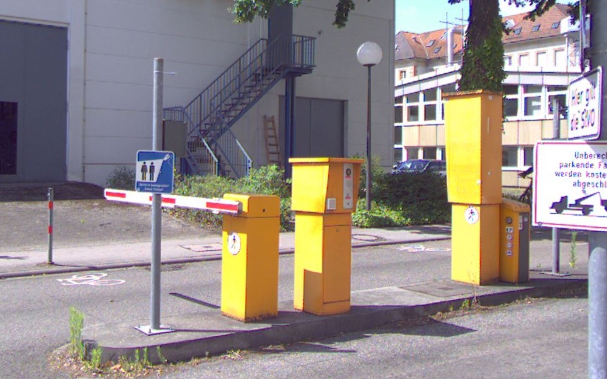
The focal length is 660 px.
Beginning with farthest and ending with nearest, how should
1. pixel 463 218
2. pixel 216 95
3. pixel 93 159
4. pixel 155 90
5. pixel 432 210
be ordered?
pixel 216 95 → pixel 155 90 → pixel 93 159 → pixel 432 210 → pixel 463 218

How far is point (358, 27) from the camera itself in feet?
79.7

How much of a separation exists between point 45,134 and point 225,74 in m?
6.24

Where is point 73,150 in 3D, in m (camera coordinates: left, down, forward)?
(6.33, -1.02, 17.36)

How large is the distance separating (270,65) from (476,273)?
526 inches

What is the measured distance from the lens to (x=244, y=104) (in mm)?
19746

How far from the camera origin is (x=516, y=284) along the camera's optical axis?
7.72 m

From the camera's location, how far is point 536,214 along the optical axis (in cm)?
261

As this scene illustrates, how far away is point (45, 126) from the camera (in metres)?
16.9

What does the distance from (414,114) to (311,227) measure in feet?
122

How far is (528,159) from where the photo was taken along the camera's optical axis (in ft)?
8.50

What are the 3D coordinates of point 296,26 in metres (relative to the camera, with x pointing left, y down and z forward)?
(0.29, -5.30, 22.37)

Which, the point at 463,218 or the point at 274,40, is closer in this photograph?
the point at 463,218

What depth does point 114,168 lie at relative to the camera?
17712 mm

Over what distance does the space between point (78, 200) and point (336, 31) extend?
13.0 m

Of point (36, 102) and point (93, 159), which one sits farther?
point (93, 159)

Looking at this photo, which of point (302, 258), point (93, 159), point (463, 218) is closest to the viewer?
point (302, 258)

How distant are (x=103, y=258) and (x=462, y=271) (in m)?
4.71

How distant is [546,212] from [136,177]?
3.31 m

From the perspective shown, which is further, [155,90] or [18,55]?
[155,90]

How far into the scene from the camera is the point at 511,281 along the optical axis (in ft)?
25.4

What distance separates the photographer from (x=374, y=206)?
15733 millimetres

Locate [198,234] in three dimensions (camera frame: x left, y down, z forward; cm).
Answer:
(183, 76, 1140)
